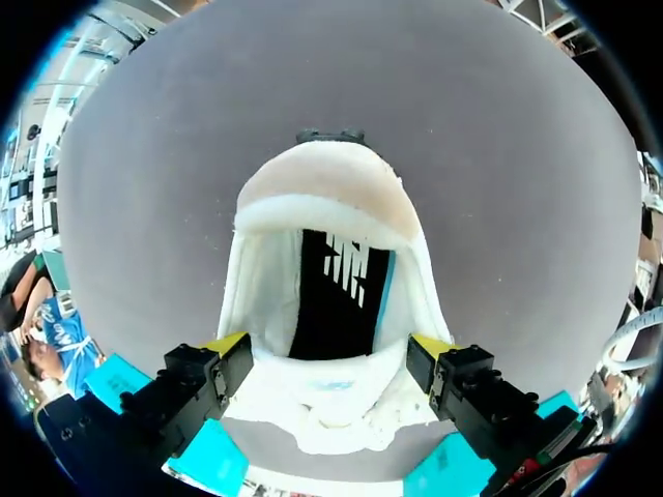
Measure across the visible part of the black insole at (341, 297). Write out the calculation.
Actual span ≈ 4.8 cm
Opposite edges: (300, 293), (380, 302)
Apparent span = √((380 − 300)² + (302 − 293)²) = 81 px
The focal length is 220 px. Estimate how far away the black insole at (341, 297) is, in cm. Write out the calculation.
Distance = focal length × actual span ÷ apparent span = 220 × 4.8 ÷ 81 = 13.0 cm
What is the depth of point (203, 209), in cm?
17.6
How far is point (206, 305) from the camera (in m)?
0.20
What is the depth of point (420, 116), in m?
0.14
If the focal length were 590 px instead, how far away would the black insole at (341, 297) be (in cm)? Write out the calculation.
Distance = focal length × actual span ÷ apparent span = 590 × 4.8 ÷ 81 = 35.0 cm
